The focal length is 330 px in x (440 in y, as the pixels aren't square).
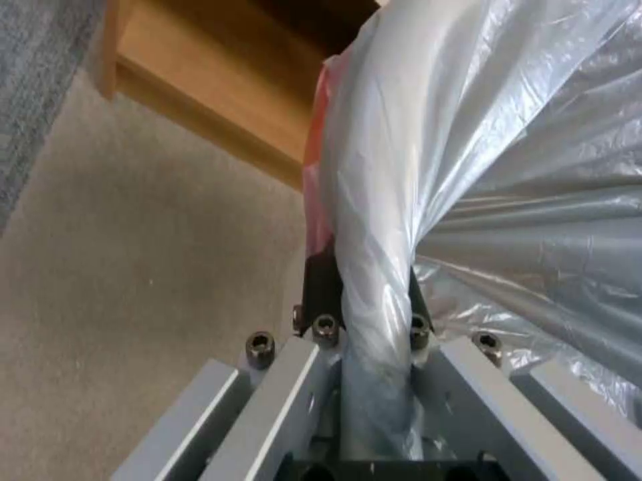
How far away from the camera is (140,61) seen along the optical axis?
0.382 m

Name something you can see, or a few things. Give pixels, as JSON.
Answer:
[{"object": "garbage bag", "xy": [374, 266]}]

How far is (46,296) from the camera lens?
33.1cm

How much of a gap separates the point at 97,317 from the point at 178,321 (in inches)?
3.24

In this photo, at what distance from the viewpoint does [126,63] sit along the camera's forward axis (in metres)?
0.379

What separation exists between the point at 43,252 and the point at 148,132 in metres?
0.163

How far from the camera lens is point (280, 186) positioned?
53.3 centimetres

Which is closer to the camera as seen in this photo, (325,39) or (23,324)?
(23,324)

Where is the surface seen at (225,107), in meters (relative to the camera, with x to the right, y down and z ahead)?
(-0.128, -0.134, 0.436)

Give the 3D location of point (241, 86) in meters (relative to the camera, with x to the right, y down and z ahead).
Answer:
(-0.112, -0.163, 0.460)

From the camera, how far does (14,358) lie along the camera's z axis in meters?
0.306

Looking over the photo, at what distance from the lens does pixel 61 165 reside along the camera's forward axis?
369 mm

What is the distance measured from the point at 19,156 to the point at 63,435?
0.226 metres

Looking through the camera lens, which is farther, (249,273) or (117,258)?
(249,273)

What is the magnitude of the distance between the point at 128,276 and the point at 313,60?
384mm

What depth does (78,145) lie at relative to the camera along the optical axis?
1.258ft

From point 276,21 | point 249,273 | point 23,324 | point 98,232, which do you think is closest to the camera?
point 23,324

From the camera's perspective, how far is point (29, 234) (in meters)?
0.337
